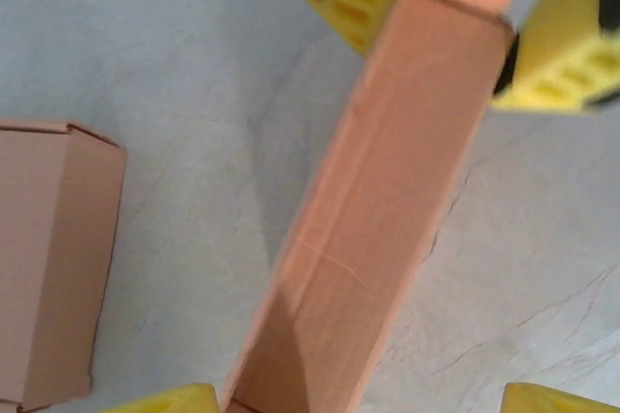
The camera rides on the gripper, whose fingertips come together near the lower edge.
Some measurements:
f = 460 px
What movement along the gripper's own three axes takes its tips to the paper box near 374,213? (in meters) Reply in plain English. In the tool frame, the paper box near 374,213 is offset from the fingertips by 0.005 m to the right, 0.016 m up and 0.064 m forward.
